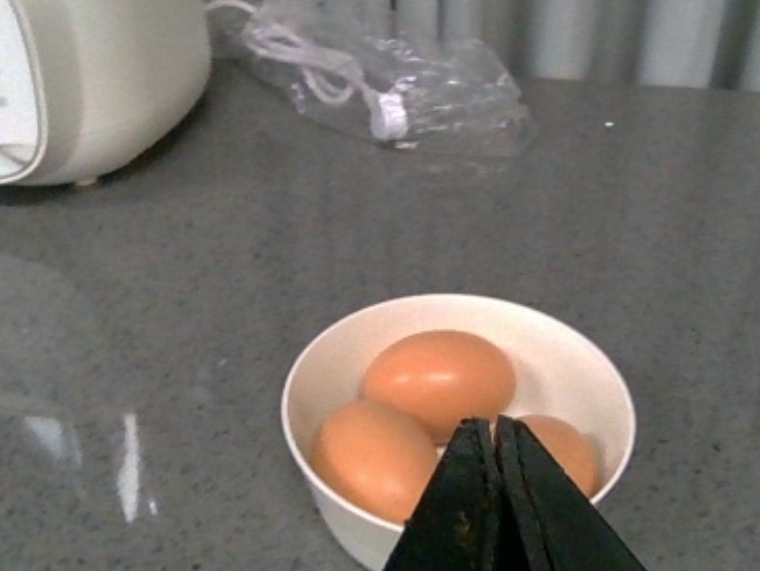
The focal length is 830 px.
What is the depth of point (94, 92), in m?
0.445
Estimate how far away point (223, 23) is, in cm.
65.3
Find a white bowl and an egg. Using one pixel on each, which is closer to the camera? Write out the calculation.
White bowl: at (567, 382), depth ~ 30.9 cm
Egg: at (373, 455), depth ~ 26.2 cm
Depths: 26.2 < 30.9
Closer: egg
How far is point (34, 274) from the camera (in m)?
0.418
